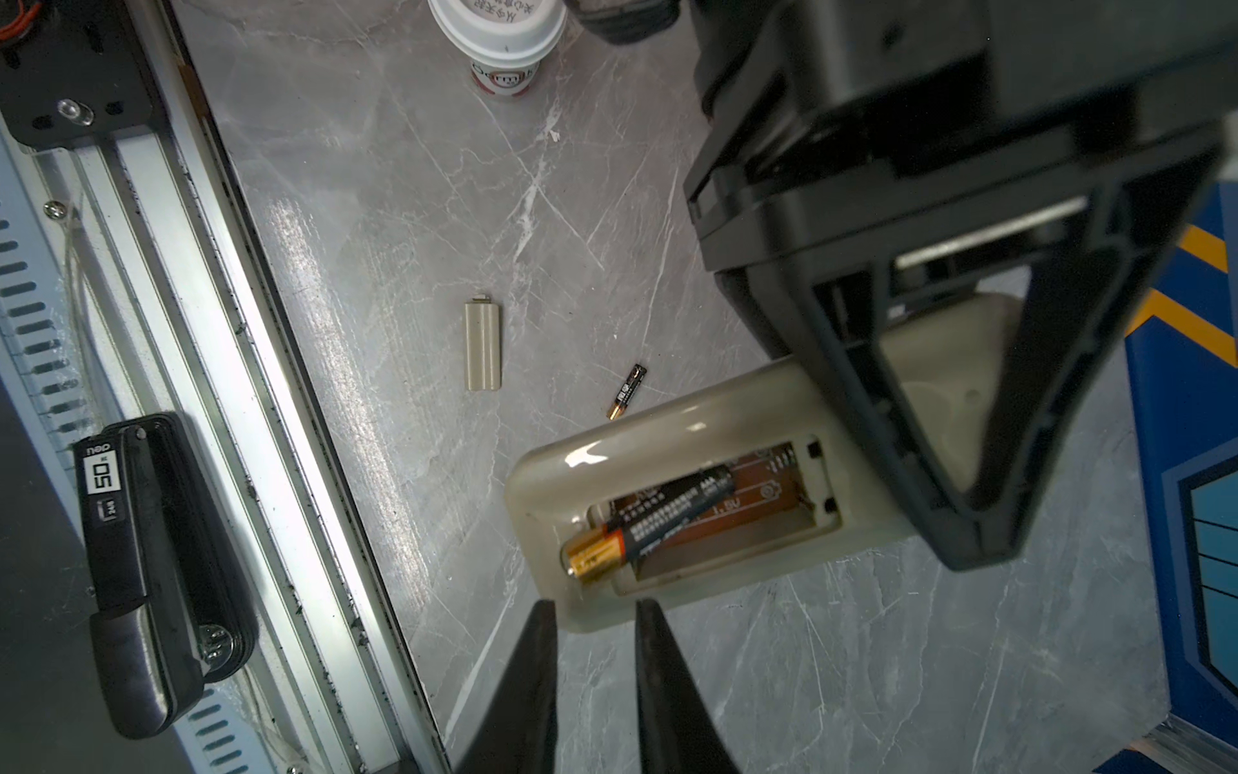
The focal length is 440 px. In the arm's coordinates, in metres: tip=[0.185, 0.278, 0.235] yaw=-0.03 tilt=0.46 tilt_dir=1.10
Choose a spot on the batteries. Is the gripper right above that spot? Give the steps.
Batteries: at (647, 526)
Where the gripper would land: (586, 587)
Error right in the image ≈ 0.011 m
Error up in the image ≈ 0.017 m
Image right, in the arm's axes = (cos(yaw), sin(yaw)) = (cos(-0.03), sin(-0.03)) = (1.000, -0.030)
Image up, in the arm's axes = (-sin(yaw), cos(yaw)) = (0.030, 1.000)
Move = error right * image right + error up * image up = 0.011 * (1.000, -0.030) + 0.017 * (0.030, 1.000) = (0.012, 0.017) m
New position = tip + move = (0.185, 0.278) + (0.012, 0.017) = (0.197, 0.295) m
Length of the move = sqrt(0.012^2 + 0.017^2) = 0.021 m
Lined up (within 0.02 m)? 0.021 >= 0.02, so no
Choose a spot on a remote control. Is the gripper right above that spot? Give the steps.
Remote control: at (676, 429)
Where the gripper would land: (586, 587)
Error right in the image ≈ 0.020 m
Error up in the image ≈ 0.038 m
Image right, in the arm's axes = (cos(yaw), sin(yaw)) = (cos(-0.03), sin(-0.03)) = (1.000, -0.030)
Image up, in the arm's axes = (-sin(yaw), cos(yaw)) = (0.030, 1.000)
Move = error right * image right + error up * image up = 0.020 * (1.000, -0.030) + 0.038 * (0.030, 1.000) = (0.021, 0.037) m
New position = tip + move = (0.185, 0.278) + (0.021, 0.037) = (0.206, 0.315) m
Length of the move = sqrt(0.021^2 + 0.037^2) = 0.043 m
Lined up (within 0.02 m)? 0.043 >= 0.02, so no
